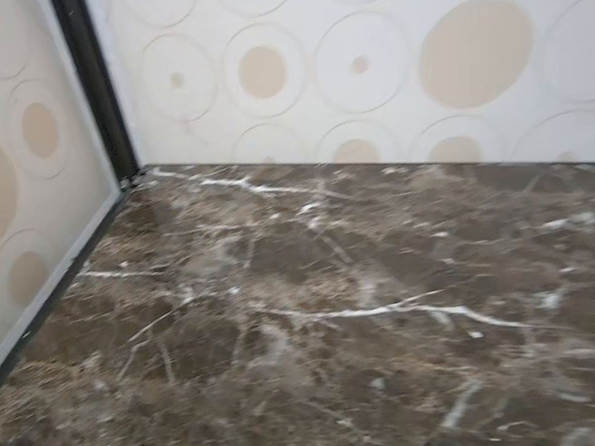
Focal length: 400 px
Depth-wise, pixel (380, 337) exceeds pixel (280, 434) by 5.5 centimeters.
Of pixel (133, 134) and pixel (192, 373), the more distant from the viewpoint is pixel (133, 134).
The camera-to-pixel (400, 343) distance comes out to 31.9 centimeters.
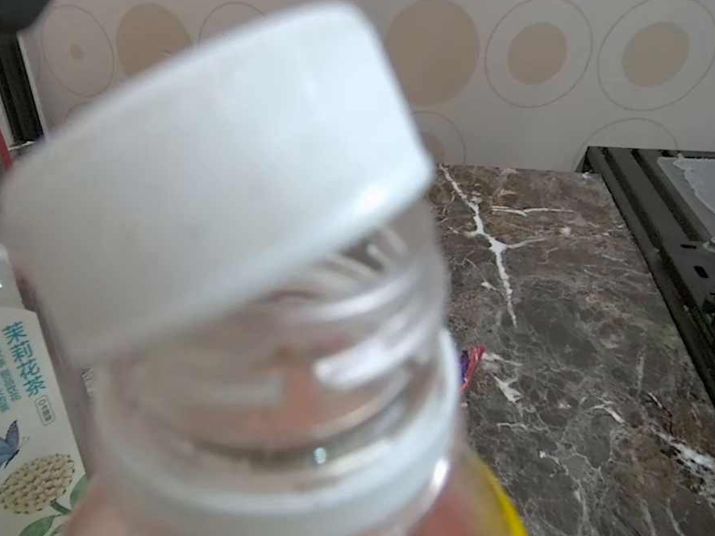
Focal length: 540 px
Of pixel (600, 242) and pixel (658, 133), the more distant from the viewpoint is pixel (658, 133).
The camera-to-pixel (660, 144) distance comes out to 64.4 centimeters.
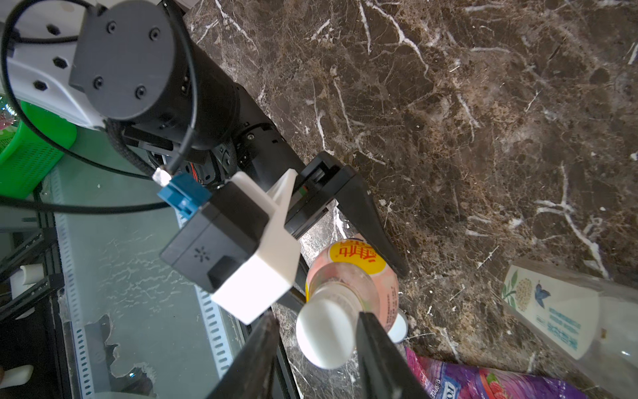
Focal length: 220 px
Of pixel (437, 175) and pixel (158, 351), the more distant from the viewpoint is pixel (158, 351).
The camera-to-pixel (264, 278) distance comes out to 8.4 centimeters.
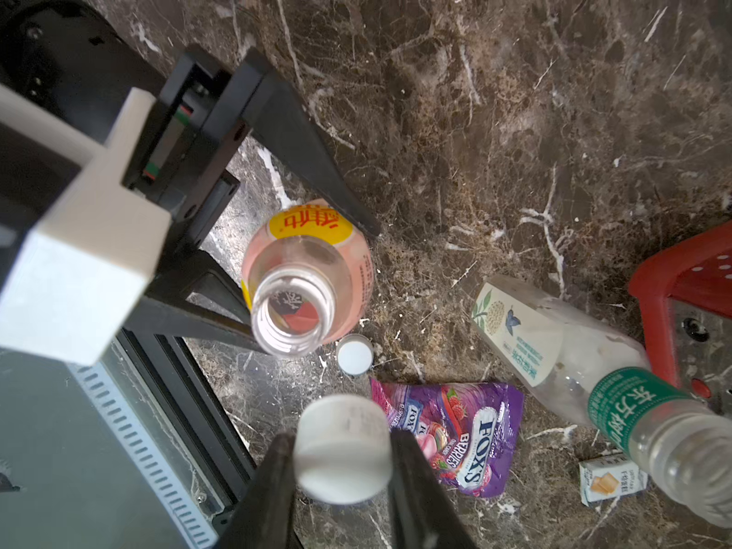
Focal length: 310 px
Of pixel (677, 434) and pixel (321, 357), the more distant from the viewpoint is pixel (321, 357).
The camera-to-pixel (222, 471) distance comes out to 36.6 centimeters.
